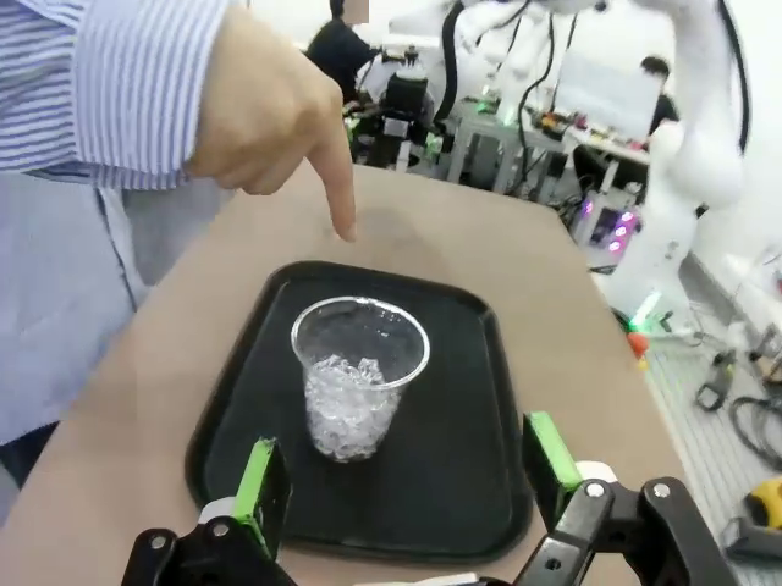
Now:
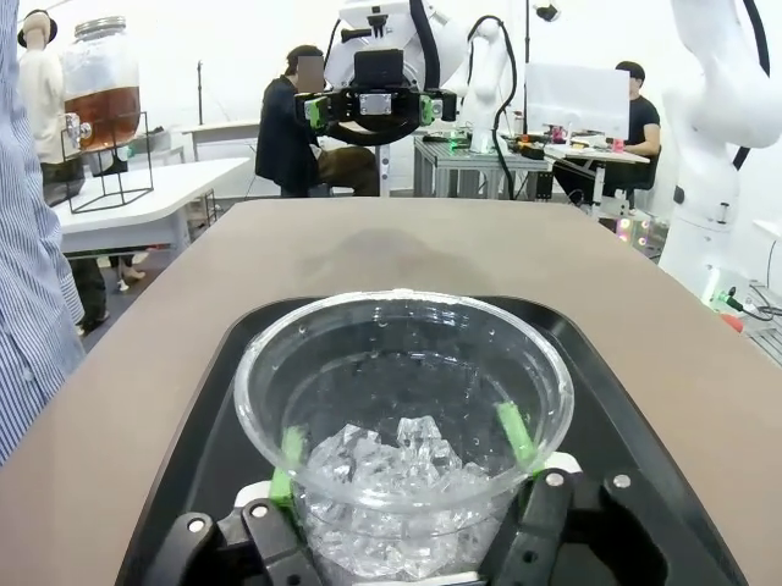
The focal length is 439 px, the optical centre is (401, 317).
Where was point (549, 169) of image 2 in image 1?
[565, 151]
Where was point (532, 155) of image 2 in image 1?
[552, 135]
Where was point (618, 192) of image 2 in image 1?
[631, 184]
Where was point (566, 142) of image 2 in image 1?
[587, 130]
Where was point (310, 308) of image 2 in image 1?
[324, 302]
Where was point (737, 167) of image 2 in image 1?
[697, 216]
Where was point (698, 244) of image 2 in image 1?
[646, 269]
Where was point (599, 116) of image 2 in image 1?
[621, 114]
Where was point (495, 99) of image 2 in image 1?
[528, 76]
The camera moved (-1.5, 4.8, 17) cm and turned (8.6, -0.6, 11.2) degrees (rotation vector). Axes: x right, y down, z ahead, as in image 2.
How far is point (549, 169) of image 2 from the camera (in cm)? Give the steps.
Same point in image 1: (565, 151)
Lens distortion: too large to triangulate
Estimated depth ≈ 218.5 cm
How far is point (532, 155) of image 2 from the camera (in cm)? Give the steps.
Same point in image 1: (552, 135)
Lens distortion: too large to triangulate
Estimated depth ≈ 222.2 cm
